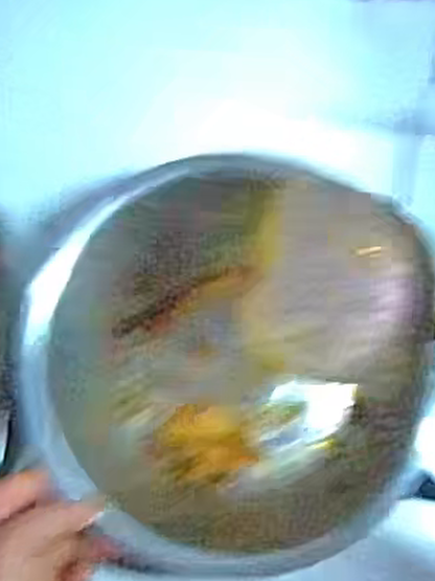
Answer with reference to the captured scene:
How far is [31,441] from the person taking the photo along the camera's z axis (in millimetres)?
504

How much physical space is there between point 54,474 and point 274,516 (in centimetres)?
15.2

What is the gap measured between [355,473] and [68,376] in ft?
0.668

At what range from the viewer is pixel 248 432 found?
0.560 metres

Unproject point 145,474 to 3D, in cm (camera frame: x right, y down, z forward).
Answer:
(-4.6, 12.0, 53.3)

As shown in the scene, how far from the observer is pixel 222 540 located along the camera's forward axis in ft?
1.777

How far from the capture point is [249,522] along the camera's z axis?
0.545 meters

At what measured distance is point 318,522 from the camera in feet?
1.794

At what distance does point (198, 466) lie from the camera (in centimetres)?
54.8

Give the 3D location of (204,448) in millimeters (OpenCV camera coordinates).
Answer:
(-9, 108, 552)

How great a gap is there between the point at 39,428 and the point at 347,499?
21.1 centimetres

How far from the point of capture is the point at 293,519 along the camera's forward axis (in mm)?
548

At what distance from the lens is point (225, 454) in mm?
554

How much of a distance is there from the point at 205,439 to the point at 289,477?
0.063 metres

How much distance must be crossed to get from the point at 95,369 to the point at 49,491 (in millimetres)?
83

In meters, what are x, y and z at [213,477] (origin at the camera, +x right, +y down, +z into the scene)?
(-0.002, 0.127, 0.548)

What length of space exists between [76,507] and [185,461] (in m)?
0.098

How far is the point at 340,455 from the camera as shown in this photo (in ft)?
1.821
